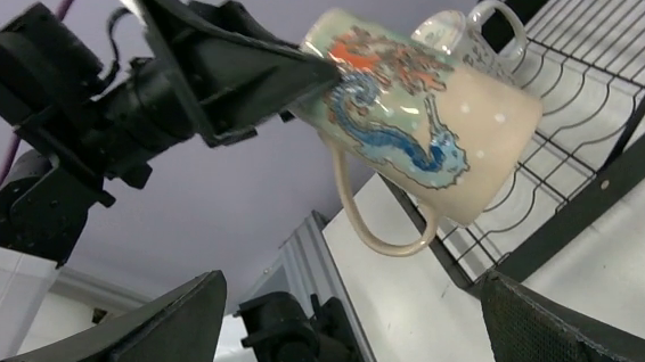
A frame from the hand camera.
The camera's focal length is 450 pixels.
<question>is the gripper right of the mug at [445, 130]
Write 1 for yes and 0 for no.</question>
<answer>0</answer>
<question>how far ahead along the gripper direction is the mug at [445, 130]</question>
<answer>Approx. 12 centimetres.</answer>
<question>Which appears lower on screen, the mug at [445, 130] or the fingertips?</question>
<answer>The fingertips.</answer>
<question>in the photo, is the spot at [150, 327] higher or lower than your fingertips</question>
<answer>Lower.</answer>
